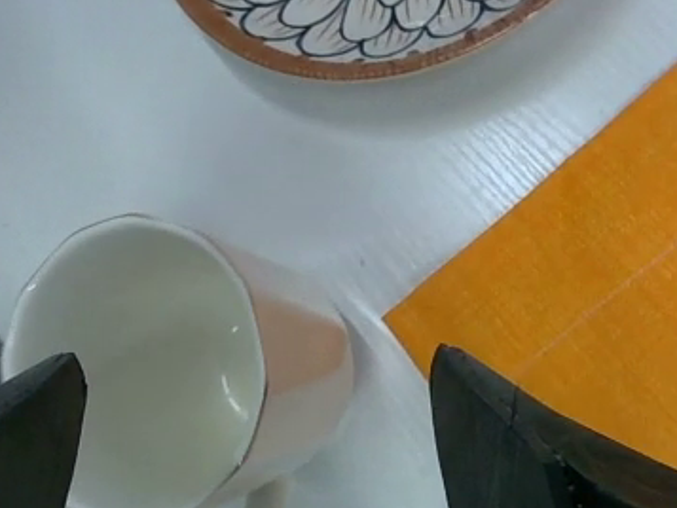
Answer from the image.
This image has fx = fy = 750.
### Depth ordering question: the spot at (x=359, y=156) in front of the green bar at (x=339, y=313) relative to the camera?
I can't answer that: there isn't a green bar in the photo.

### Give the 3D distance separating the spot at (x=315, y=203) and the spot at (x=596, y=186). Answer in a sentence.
The straight-line distance between the spot at (x=315, y=203) and the spot at (x=596, y=186) is 10.5 cm.

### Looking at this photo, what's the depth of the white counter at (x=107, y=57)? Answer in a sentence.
The white counter at (x=107, y=57) is at a depth of 34.9 cm.

